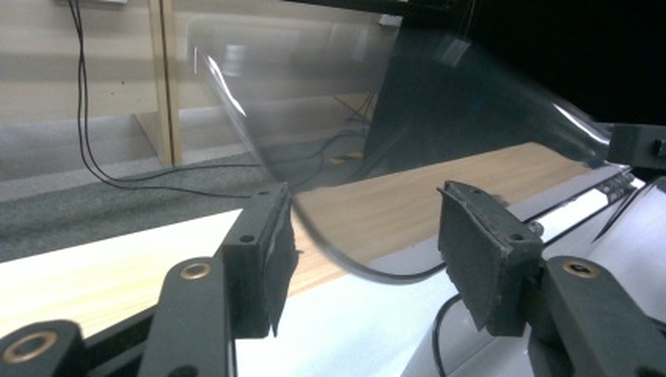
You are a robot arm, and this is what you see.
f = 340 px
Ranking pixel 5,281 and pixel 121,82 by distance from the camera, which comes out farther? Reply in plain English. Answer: Pixel 121,82 is more distant.
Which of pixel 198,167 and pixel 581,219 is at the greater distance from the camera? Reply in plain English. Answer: Pixel 198,167 is deeper.
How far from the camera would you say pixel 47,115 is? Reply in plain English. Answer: 98.6 cm.
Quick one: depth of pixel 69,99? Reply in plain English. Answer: Roughly 98.7 cm.
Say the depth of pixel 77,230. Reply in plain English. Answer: I'd say 102.9 cm.
